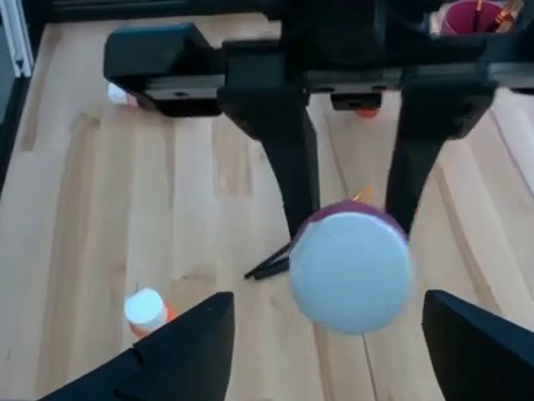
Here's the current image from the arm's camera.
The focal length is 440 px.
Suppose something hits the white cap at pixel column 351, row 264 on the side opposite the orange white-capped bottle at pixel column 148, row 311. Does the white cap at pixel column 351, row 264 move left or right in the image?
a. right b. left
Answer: b
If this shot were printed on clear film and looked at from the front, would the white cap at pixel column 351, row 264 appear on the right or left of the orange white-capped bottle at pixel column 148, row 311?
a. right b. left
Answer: a
